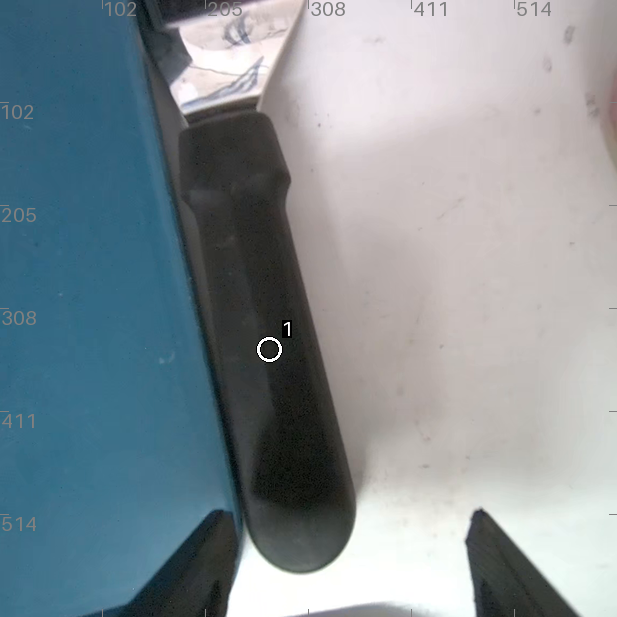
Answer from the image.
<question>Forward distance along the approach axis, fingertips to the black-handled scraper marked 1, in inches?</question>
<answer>I'd say 1.0 inches.</answer>
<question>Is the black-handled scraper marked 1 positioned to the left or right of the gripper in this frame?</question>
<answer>Left, that's it.</answer>
